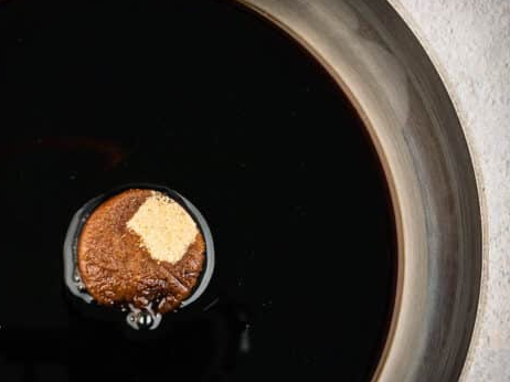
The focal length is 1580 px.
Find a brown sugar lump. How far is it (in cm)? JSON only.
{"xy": [140, 251], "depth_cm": 57.3}
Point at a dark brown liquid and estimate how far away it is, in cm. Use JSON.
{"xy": [78, 362], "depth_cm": 56.9}
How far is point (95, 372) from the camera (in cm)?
56.9
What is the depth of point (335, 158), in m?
0.574
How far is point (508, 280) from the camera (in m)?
0.590
